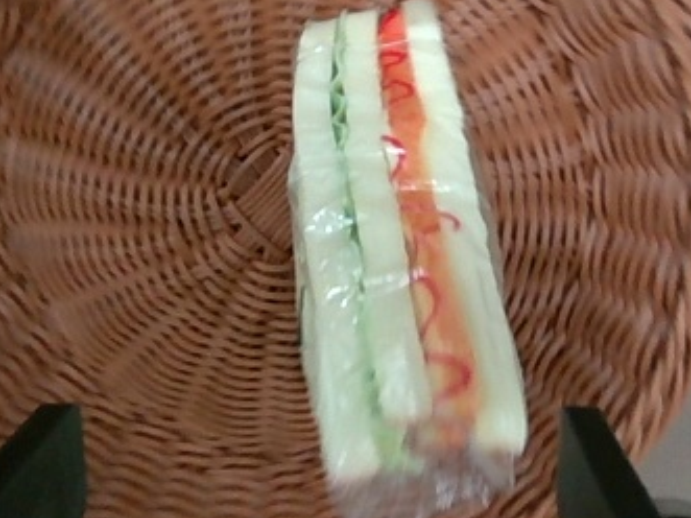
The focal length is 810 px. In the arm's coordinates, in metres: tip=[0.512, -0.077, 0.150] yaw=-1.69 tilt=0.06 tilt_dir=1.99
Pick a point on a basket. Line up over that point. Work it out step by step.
Basket: at (51, 105)
Spot straight below the gripper: (343, 346)
Error right in the image ≈ -0.113 m
Error up in the image ≈ 0.048 m
Image right, in the arm's axes = (cos(yaw), sin(yaw)) = (cos(-1.69), sin(-1.69)) = (-0.119, -0.993)
Image up, in the arm's axes = (-sin(yaw), cos(yaw)) = (0.993, -0.119)
Move = error right × image right + error up × image up = -0.113 × (-0.119, -0.993) + 0.048 × (0.993, -0.119) = (0.061, 0.106) m
Target = tip + move = (0.512, -0.077) + (0.061, 0.106) = (0.573, 0.029) m
Length of the move = √(0.061² + 0.106²) = 0.122 m
Already lined up (within 0.02 m)? 0.122 ≥ 0.02, so no
